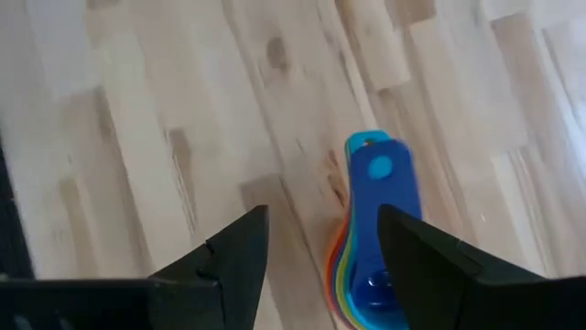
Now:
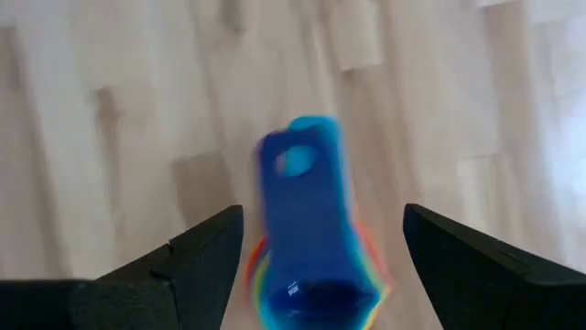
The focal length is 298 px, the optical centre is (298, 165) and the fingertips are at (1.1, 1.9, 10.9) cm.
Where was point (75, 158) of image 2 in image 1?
[157, 189]
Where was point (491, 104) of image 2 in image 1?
[511, 104]
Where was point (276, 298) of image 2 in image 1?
[360, 290]
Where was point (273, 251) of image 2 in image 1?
[357, 246]
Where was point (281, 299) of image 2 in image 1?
[363, 290]
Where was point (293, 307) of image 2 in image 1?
[372, 298]
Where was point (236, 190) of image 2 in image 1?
[297, 202]
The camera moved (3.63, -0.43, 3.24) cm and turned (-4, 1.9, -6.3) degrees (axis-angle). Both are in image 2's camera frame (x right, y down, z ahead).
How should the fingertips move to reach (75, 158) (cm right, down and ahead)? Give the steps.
Same point in image 1: (157, 189)
Lens distortion: small
Corrected for the turn = (157, 189) rotated by (4, -1.9, 6.3) degrees = (144, 152)
Disparity in x = 144 - 75 = 69 px
Pixels from centre = 144 - 298 = -154 px
Depth = (focal length × move right - pixels from centre × move ahead) / disparity = (298 × 3.63 - (-154) × 3.24) / 69 = (1081.74 - (-498.96)) / 69 = 1580.7 / 69 = 22.9 cm
Right of the camera ≈ -17.4 cm
Down from the camera ≈ -0.6 cm
From the fingertips = (right, down, depth) - fingertips = (-17.4, -0.6, 22.9) - (1.1, 1.9, 10.9) = (-18.5, -2.5, 12.0) cm
Is that point where the fingertips would close? no
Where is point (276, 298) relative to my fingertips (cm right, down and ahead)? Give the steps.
Same point in image 1: (360, 290)
Lens distortion: small
Corrected for the turn = (360, 290) rotated by (4, -1.9, 6.3) degrees = (336, 271)
Disparity in x = 336 - 276 = 60 px
Pixels from centre = 336 - 298 = 38 px
Depth = (focal length × move right - pixels from centre × move ahead) / disparity = (298 × 3.63 - 38 × 3.24) / 60 = (1081.74 - 123.12) / 60 = 958.62 / 60 = 16.0 cm
Right of the camera = (x - centre x) × depth / focal length = (276 - 298) × 16.0 / 298 = -1.2 cm
Down from the camera = (y - centre y) × depth / focal length = (298 - 165) × 16.0 / 298 = 7.1 cm
From the fingertips = (right, down, depth) - fingertips = (-1.2, 7.1, 16.0) - (1.1, 1.9, 10.9) = (-2.3, 5.2, 5.1) cm
Is that point where the fingertips would close? no
